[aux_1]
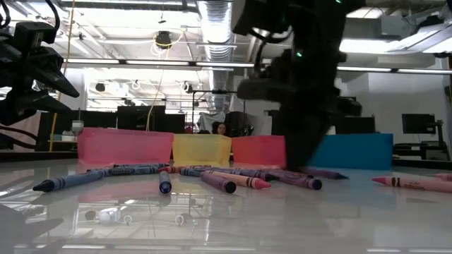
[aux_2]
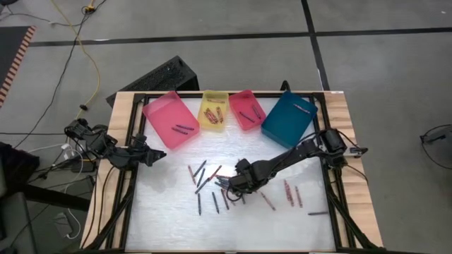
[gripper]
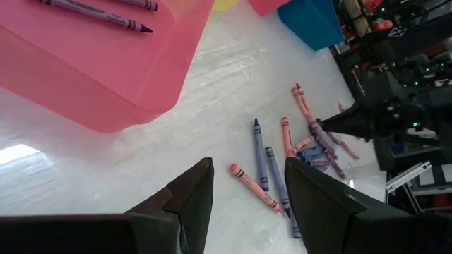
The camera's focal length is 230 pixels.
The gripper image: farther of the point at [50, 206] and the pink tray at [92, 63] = the pink tray at [92, 63]
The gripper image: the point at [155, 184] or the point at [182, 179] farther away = the point at [155, 184]
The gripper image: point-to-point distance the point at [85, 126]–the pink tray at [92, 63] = 5.2 cm
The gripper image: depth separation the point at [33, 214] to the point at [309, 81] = 39.0 cm
